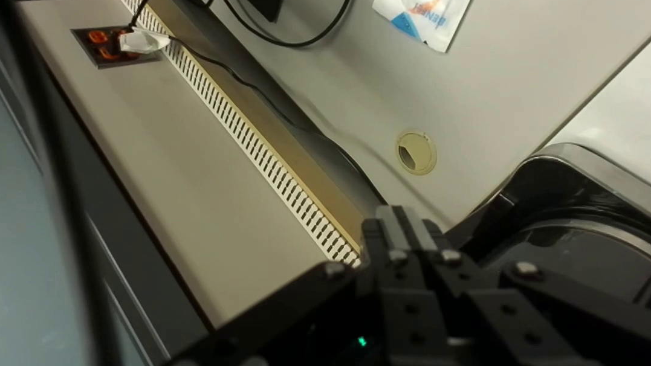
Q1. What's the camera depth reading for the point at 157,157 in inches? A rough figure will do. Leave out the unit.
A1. 27

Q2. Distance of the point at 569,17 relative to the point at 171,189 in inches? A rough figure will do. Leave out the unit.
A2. 22

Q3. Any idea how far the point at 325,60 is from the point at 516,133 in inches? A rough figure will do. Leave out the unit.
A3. 14

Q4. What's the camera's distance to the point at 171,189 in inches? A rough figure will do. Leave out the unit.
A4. 26

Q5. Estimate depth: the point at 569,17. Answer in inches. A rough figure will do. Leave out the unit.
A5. 19

